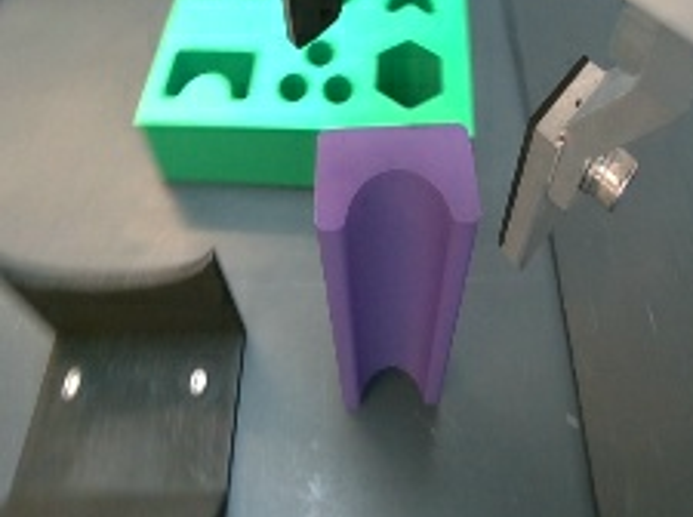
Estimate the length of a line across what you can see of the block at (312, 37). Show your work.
Real span: about 22.7 cm
Edges: (163, 34), (465, 41)
Apparent span = sqrt((465 - 163)^2 + (41 - 34)^2) = 302 px
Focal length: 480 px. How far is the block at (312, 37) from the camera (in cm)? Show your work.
Depth = focal length * real span / apparent span = 480 * 22.7 / 302 = 36.1 cm
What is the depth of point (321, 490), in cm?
26.9
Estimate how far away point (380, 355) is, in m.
0.28
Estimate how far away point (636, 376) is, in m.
0.26
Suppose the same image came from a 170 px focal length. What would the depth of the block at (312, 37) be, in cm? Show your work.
Depth = focal length * real span / apparent span = 170 * 22.7 / 302 = 12.8 cm
